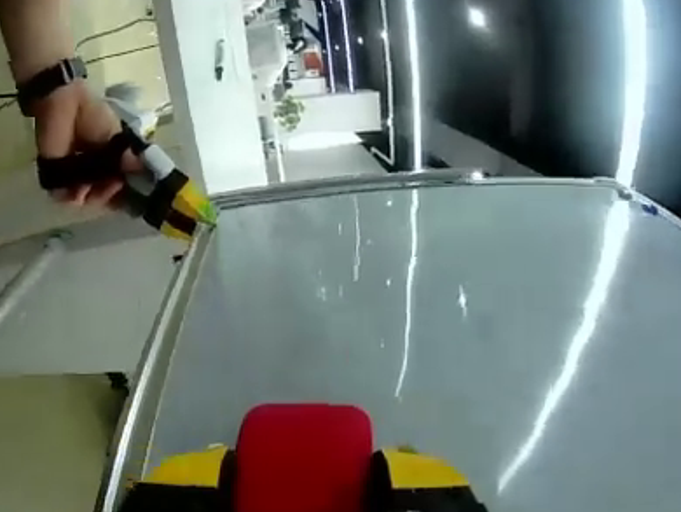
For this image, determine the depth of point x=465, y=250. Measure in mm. 271 mm
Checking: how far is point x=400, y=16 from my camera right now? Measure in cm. 415.8 cm
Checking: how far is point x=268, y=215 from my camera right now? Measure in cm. 34.9 cm
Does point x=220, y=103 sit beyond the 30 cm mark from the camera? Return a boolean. true
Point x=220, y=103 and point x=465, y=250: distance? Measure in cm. 54.7 cm
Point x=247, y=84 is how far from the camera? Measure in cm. 111.0 cm
